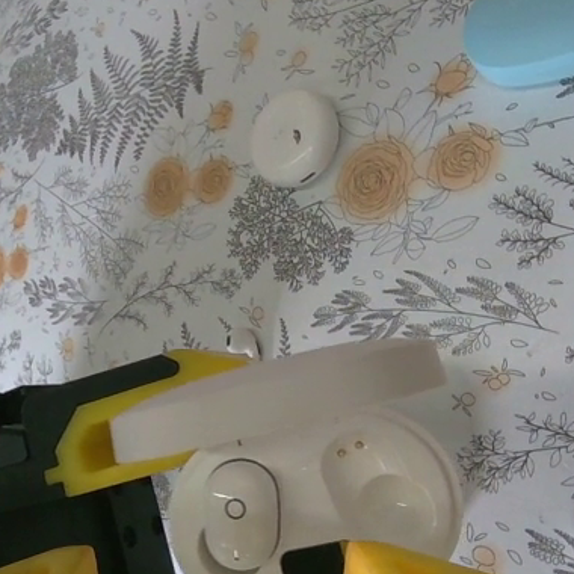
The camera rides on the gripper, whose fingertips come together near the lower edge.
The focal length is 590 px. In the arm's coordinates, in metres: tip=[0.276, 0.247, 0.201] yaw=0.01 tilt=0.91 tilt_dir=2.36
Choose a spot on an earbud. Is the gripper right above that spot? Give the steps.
Earbud: at (242, 508)
Where the gripper would land: (317, 548)
Error right in the image ~ -0.013 m
Error up in the image ~ 0.008 m
Image right, in the arm's axes = (cos(yaw), sin(yaw)) = (cos(0.01), sin(0.01)) = (1.000, 0.010)
Image up, in the arm's axes = (-sin(yaw), cos(yaw)) = (-0.010, 1.000)
Move = error right * image right + error up * image up = -0.013 * (1.000, 0.010) + 0.008 * (-0.010, 1.000) = (-0.013, 0.008) m
Target = tip + move = (0.276, 0.247) + (-0.013, 0.008) = (0.263, 0.255) m
Length of the move = sqrt((-0.013)**2 + 0.008**2) = 0.015 m
Lined up (within 0.02 m)? 0.015 < 0.02, so yes
